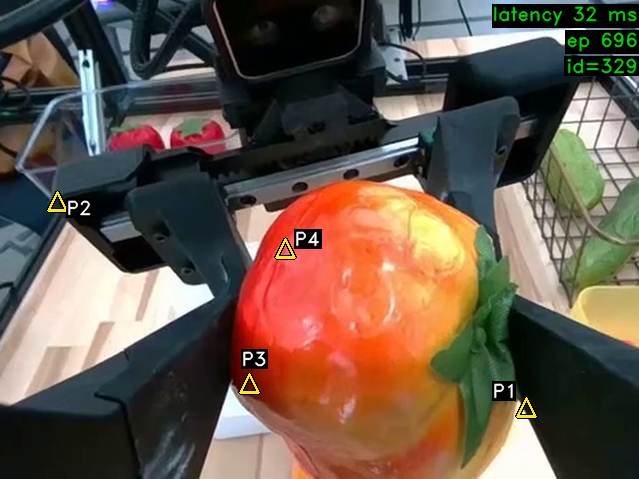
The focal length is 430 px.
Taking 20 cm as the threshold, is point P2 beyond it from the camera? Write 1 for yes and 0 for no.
0
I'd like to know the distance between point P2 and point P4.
8.8 cm
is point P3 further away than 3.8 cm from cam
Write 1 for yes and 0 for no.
1
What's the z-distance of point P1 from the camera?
9.1 cm
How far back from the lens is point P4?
9.3 cm
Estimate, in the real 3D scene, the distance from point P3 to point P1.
6.0 cm
